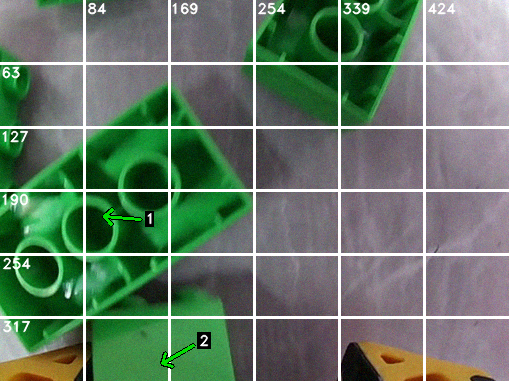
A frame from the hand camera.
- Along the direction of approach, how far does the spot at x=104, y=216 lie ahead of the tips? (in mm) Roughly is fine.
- Projected onto the approach axis, the distance from the fingertips to the spot at x=104, y=216 comes to 11 millimetres.
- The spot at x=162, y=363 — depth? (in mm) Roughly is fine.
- The spot at x=162, y=363 lies at roughly 73 millimetres from the camera.
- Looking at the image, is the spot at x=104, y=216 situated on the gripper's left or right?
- Horizontally, the spot at x=104, y=216 is offset from the gripper to the left.
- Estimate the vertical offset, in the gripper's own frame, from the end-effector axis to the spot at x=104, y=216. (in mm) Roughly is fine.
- The end-effector-frame vertical offset from the gripper line to the spot at x=104, y=216 comes out to 40 millimetres up.
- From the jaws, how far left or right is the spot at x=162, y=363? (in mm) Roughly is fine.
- The off-center distance of the spot at x=162, y=363 from the gripper centerline is 15 millimetres left.
